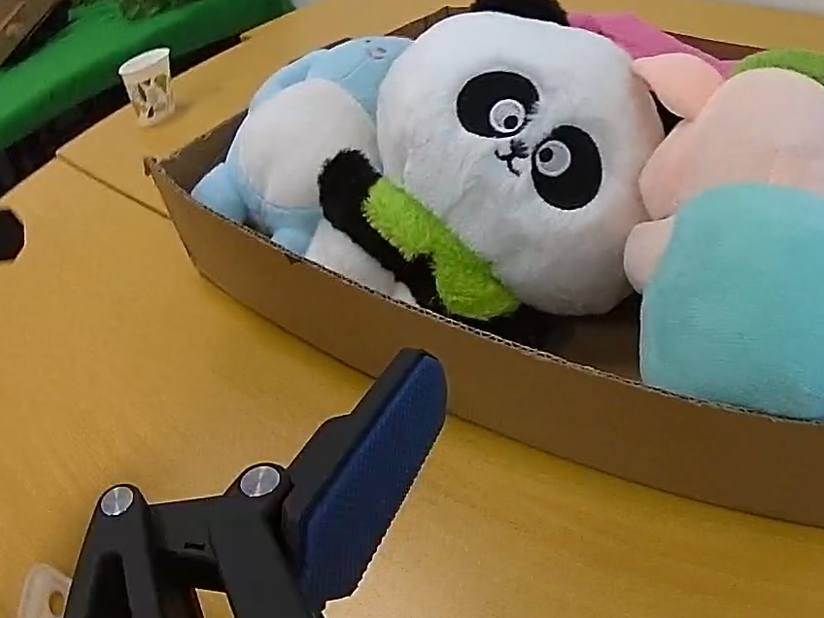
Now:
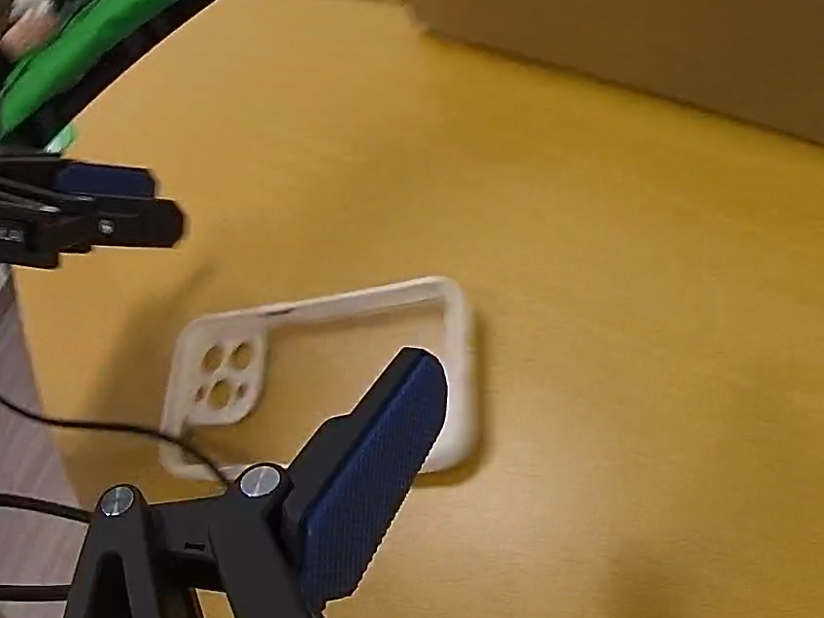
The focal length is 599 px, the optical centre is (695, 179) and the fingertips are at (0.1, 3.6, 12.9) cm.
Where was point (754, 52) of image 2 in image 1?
[474, 375]
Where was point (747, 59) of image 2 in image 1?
[470, 379]
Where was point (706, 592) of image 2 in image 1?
out of view
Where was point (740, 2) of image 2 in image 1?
[449, 334]
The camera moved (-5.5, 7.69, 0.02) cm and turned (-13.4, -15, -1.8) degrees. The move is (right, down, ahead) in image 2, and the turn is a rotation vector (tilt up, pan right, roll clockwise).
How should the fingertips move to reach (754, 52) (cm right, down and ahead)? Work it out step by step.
Match in image 1: (474, 375)
Lens distortion: too large to triangulate
Depth ≈ 24.9 cm
Right of the camera = (x - centre x) · depth / focal length = (754 - 695) · 24.9 / 599 = 2.5 cm
Down from the camera = (y - centre y) · depth / focal length = (52 - 179) · 24.9 / 599 = -5.3 cm
From the fingertips = (right, down, depth) - fingertips = (2.5, -5.3, 24.9) - (0.1, 3.6, 12.9) = (2.4, -8.9, 12.0) cm
Between the fingers? no
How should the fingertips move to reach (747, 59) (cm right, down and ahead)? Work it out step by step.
Match in image 1: (470, 379)
Lens distortion: too large to triangulate
Depth ≈ 25.4 cm
Right of the camera = (x - centre x) · depth / focal length = (747 - 695) · 25.4 / 599 = 2.2 cm
Down from the camera = (y - centre y) · depth / focal length = (59 - 179) · 25.4 / 599 = -5.1 cm
From the fingertips = (right, down, depth) - fingertips = (2.2, -5.1, 25.4) - (0.1, 3.6, 12.9) = (2.1, -8.7, 12.5) cm
Between the fingers? no
